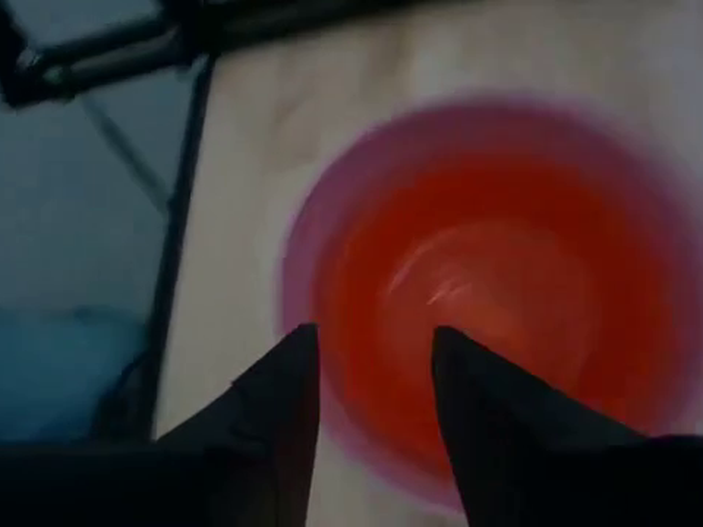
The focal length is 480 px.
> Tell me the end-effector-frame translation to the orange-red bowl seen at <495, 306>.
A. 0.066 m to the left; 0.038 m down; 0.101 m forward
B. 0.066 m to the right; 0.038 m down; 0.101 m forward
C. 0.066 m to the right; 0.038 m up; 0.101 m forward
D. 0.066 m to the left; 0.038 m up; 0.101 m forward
B
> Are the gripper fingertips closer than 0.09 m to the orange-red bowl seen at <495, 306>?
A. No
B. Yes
A
